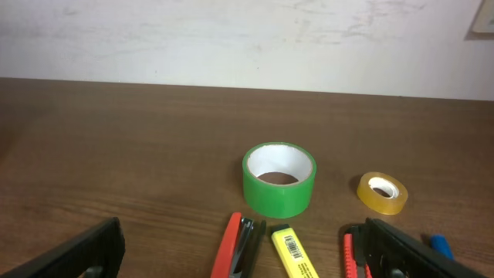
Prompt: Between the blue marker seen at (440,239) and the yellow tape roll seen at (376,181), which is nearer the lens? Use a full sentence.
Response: Between the yellow tape roll seen at (376,181) and the blue marker seen at (440,239), the one closer to the camera is the blue marker.

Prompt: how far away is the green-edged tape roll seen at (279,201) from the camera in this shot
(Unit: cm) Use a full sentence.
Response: The range from the camera to the green-edged tape roll seen at (279,201) is 28.0cm.

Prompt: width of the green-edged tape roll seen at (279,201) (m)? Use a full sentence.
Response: The physical width of the green-edged tape roll seen at (279,201) comes out to 0.080m.

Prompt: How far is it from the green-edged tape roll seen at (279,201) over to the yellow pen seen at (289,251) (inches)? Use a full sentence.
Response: Measured point to point, the green-edged tape roll seen at (279,201) and the yellow pen seen at (289,251) are 2.1in apart.

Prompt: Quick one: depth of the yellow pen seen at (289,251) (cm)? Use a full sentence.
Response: From the viewpoint of this photo, the yellow pen seen at (289,251) is 24.5cm away.

